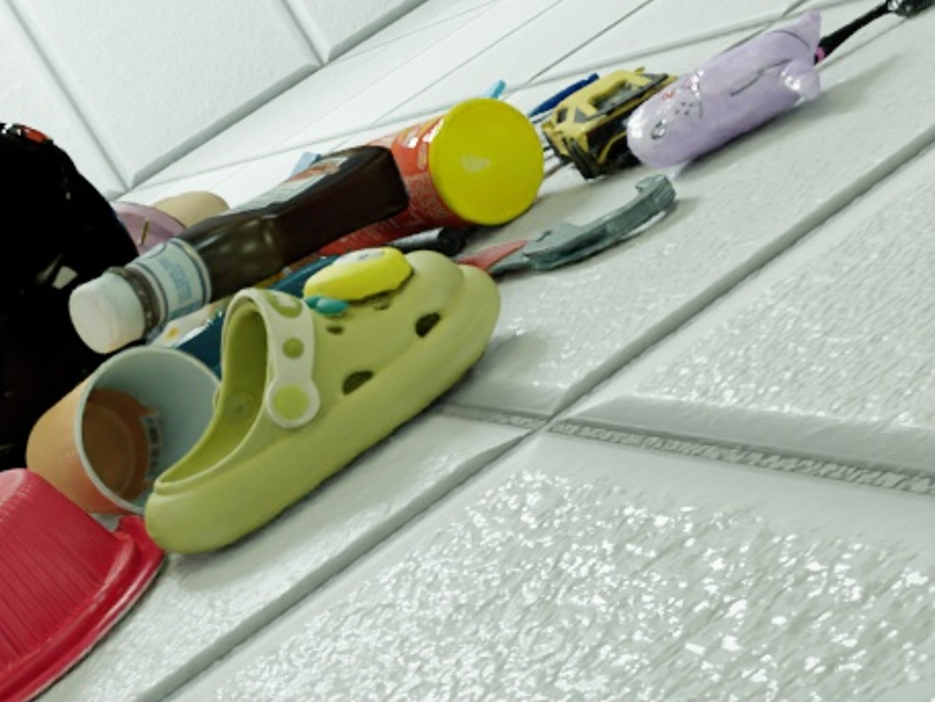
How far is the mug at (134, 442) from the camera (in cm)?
91.3
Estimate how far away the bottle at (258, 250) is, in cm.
97.4
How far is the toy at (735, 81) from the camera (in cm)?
92.3
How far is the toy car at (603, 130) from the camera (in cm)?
106.4
